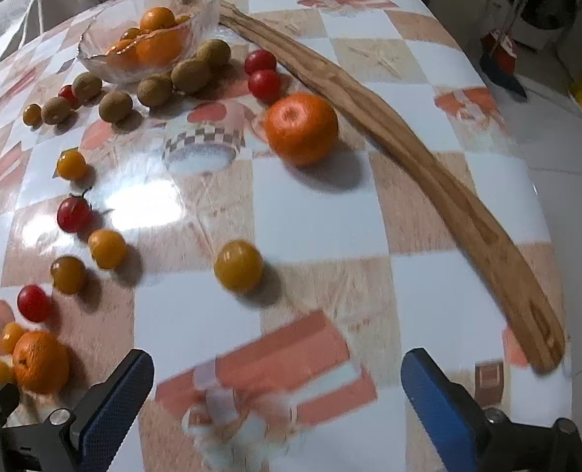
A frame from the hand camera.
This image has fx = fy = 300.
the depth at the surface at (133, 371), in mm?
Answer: 84 mm
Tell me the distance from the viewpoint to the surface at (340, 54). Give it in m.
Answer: 0.203 m
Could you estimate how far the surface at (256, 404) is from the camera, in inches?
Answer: 4.7 in
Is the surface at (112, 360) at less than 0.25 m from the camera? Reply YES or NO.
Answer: YES
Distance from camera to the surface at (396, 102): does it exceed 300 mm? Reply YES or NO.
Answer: NO
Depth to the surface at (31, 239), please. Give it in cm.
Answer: 15.4 cm
